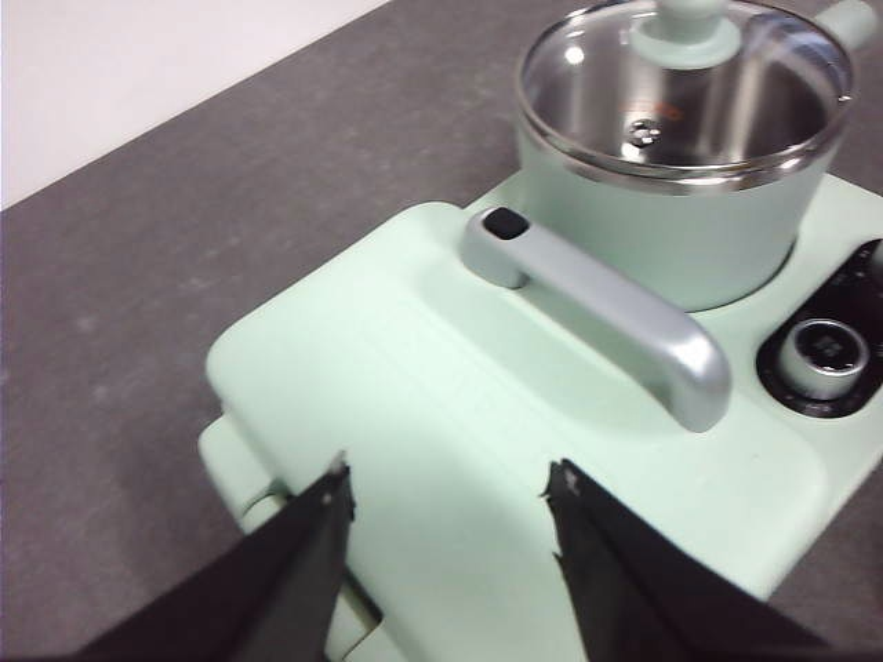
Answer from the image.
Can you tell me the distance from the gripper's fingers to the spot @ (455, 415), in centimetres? Around 15.0 centimetres, I'd say.
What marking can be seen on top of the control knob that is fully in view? The knob's dark top has a small symbol made of a few little shapes grouped together.
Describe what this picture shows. A gripper's two dark fingers reach over a pale green cooking appliance with a silver handle, control knobs and a glass-lidded pot on a dark grey surface.
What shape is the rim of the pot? Round
